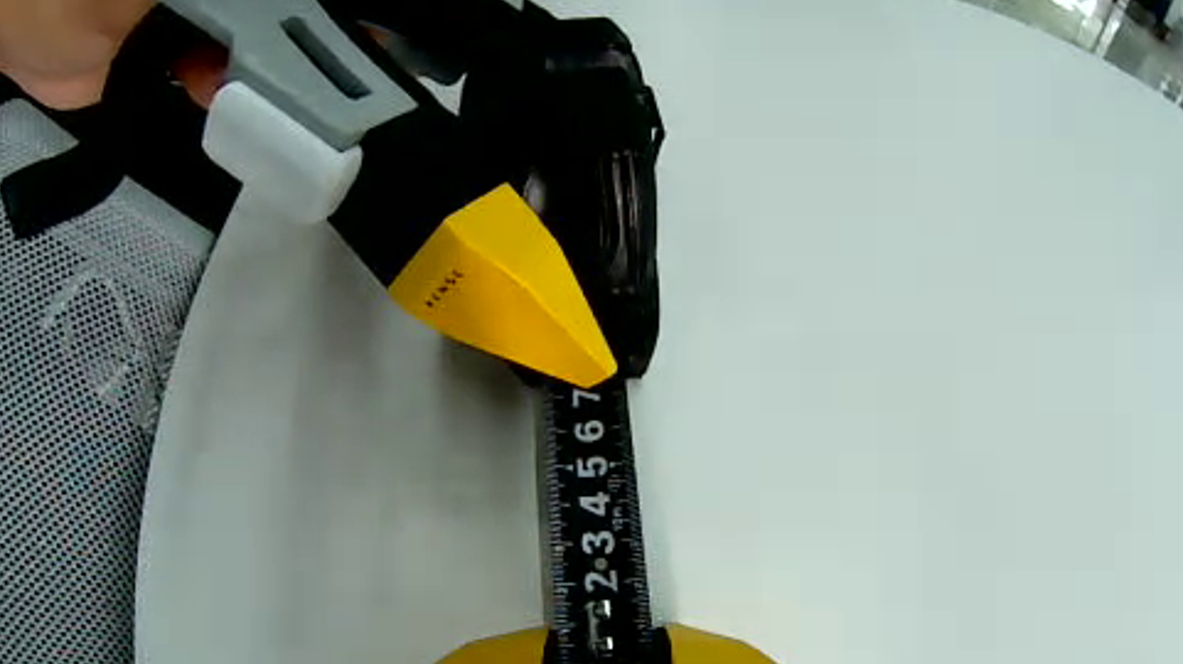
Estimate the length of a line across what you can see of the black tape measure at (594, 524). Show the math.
Physical size ≈ 2.2 cm
Endpoints: (545, 528), (641, 521)
Apparent size = √((641 - 545)² + (528 - 521)²) = 96 px
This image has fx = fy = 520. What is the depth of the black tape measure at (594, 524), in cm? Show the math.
Distance = focal length × physical size / apparent size = 520 × 2.2 / 96 = 11.9 cm
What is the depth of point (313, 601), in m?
0.130
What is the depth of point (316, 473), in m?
0.149
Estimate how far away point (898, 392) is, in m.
0.148
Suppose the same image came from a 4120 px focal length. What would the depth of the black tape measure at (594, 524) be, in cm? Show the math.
Distance = focal length × physical size / apparent size = 4120 × 2.2 / 96 = 94.4 cm
